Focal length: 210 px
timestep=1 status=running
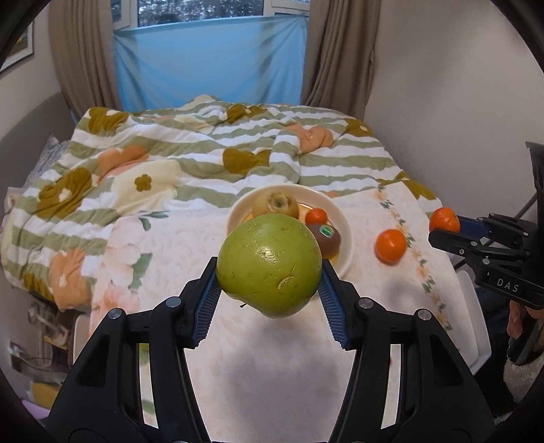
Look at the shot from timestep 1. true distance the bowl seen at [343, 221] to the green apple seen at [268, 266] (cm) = 27.8
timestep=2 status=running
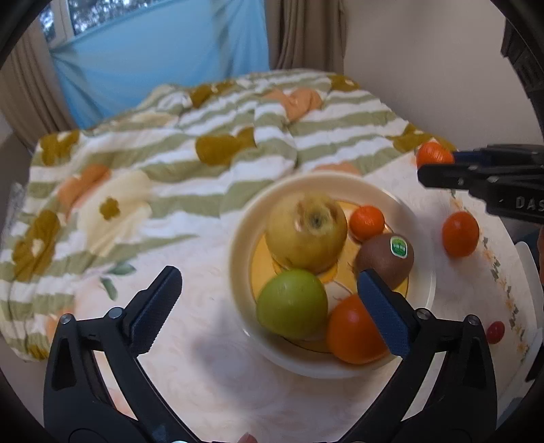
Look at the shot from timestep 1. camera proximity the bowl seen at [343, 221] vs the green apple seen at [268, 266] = green apple
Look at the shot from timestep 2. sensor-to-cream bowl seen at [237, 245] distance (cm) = 18.5
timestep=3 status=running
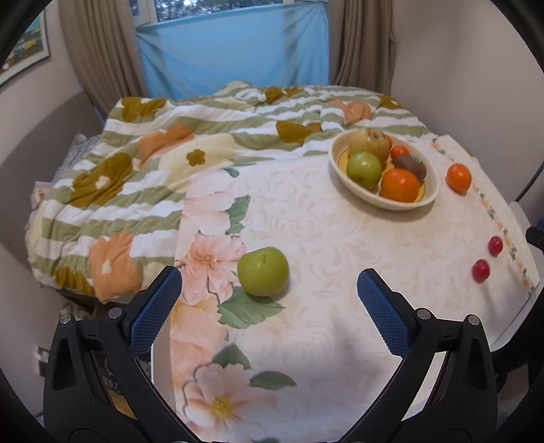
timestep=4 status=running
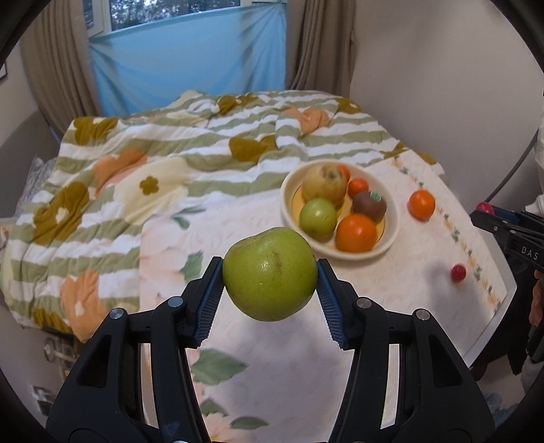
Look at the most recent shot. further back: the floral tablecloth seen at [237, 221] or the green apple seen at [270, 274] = floral tablecloth
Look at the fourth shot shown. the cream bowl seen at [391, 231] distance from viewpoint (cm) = 28.4
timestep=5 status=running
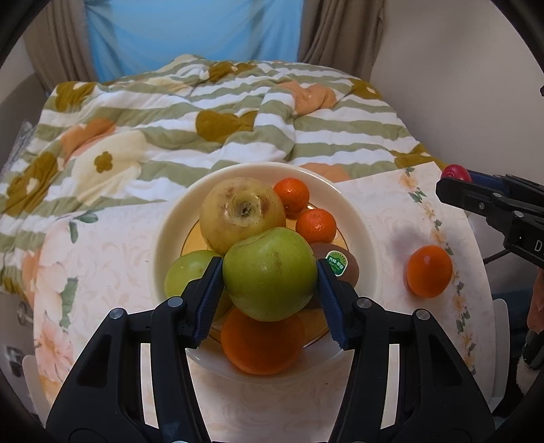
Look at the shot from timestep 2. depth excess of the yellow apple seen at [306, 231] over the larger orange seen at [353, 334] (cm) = 3.7
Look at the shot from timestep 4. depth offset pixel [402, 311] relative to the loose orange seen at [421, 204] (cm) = -8.4
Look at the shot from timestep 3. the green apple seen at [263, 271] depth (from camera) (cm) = 18.9
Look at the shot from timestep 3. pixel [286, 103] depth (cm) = 97.2
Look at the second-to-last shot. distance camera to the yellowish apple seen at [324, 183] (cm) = 29.8
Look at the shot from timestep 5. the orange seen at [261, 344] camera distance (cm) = 11.2
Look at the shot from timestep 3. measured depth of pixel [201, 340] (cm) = 18.2
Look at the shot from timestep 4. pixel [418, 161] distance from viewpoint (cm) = 43.6
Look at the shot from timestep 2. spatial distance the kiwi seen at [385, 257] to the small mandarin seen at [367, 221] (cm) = 4.5
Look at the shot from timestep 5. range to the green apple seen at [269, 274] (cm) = 9.2
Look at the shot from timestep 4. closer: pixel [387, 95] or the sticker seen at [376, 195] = sticker seen at [376, 195]
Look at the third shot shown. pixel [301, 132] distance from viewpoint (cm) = 70.9
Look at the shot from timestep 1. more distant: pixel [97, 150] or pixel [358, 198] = pixel [97, 150]
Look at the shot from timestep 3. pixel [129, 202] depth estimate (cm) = 60.7
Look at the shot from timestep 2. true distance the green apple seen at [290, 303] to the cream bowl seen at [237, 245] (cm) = 7.6
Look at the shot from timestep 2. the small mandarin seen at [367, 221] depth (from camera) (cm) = 18.4
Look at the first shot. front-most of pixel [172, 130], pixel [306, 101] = pixel [172, 130]
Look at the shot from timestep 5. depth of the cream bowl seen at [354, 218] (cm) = 19.3
